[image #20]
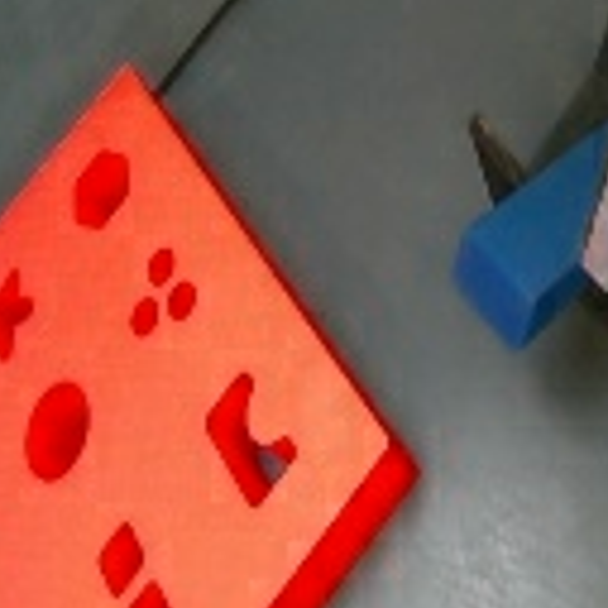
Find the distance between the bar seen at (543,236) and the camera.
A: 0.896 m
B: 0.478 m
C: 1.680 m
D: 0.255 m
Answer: D: 0.255 m
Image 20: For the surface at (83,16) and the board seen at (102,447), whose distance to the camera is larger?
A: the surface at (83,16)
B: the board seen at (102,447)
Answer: A: the surface at (83,16)
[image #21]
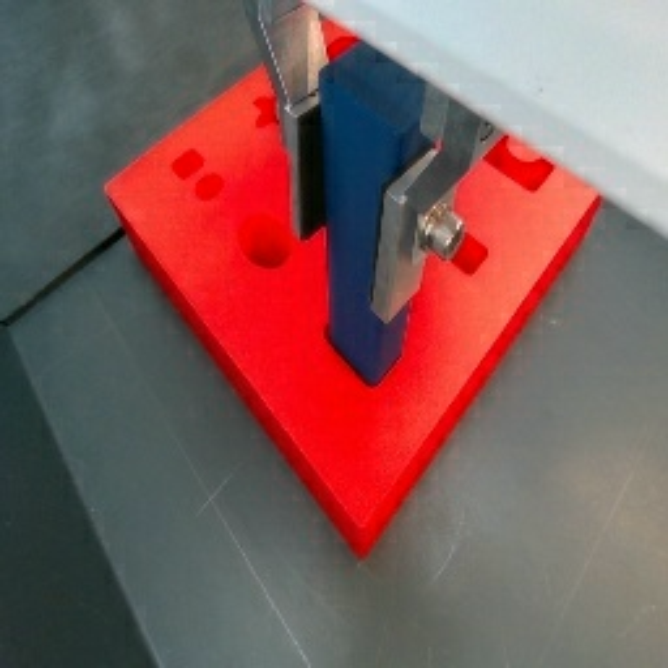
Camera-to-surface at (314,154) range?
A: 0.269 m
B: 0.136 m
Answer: B: 0.136 m
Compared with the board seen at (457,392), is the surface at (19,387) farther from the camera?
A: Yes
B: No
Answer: A: Yes
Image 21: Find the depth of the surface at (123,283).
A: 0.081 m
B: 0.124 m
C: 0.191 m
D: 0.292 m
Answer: D: 0.292 m
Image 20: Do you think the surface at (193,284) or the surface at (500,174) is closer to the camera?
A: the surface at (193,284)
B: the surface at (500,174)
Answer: B: the surface at (500,174)
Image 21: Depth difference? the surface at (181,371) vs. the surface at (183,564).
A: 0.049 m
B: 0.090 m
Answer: A: 0.049 m
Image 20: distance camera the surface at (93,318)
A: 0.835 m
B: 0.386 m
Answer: B: 0.386 m
